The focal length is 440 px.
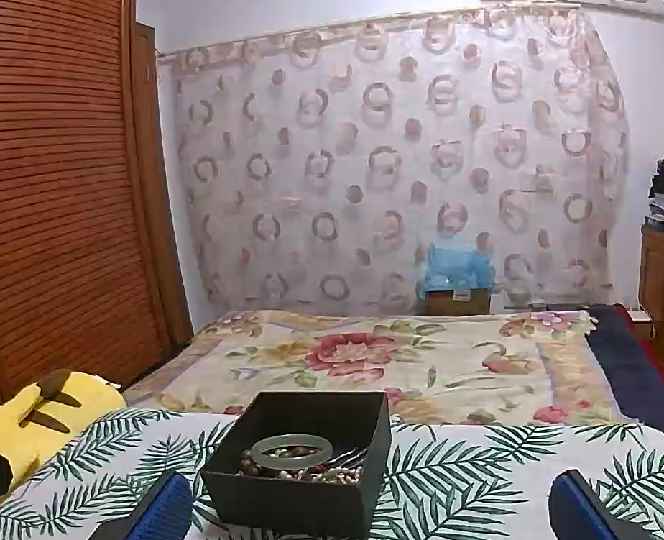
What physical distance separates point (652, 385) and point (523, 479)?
32.58 inches

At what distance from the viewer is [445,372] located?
1.121m

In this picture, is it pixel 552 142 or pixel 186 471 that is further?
pixel 552 142

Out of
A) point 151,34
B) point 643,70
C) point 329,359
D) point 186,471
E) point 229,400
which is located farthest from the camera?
point 151,34

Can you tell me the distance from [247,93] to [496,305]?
1692 millimetres

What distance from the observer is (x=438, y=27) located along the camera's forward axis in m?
1.911

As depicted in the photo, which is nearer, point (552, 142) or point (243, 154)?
point (552, 142)

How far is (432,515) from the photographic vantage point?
0.958 feet

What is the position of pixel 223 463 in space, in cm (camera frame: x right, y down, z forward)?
(-9.2, 15.4, 33.1)

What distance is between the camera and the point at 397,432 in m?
0.404

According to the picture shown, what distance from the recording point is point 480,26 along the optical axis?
185.9 centimetres

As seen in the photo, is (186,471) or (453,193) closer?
(186,471)

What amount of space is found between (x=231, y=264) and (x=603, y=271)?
1967mm

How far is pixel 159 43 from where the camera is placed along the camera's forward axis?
2262 mm

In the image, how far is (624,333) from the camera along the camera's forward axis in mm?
1136

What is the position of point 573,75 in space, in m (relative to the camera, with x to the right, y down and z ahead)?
(1.120, -1.005, 1.783)

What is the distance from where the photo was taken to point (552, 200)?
76.43 inches

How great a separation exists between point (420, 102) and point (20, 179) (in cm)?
173.0

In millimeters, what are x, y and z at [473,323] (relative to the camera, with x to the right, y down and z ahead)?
(460, 168, 1381)

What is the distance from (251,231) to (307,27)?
113.0cm

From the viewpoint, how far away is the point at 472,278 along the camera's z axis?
2020mm

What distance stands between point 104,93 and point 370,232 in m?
1.422

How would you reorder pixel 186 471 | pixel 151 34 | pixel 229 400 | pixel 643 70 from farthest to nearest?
pixel 151 34 > pixel 643 70 > pixel 229 400 > pixel 186 471
